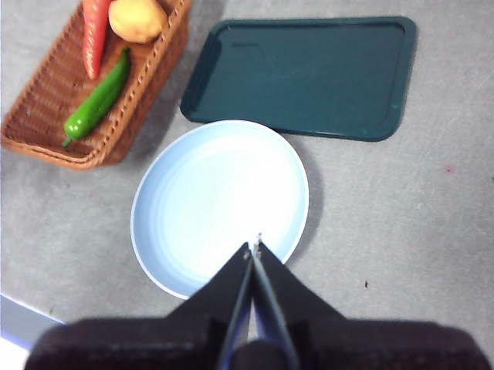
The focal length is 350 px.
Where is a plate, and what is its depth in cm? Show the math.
Pixel: (219, 204)
Edges: (131, 235), (305, 172)
Size in the image = sqrt((305 - 131)**2 + (235 - 172)**2) = 185 px
Physical size ~ 19.8 cm
Distance from the camera = focal length * physical size / size in the image = 350 * 19.8 / 185 = 37.5 cm
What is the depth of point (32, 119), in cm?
48.0
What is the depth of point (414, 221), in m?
0.322
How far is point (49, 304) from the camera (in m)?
0.405
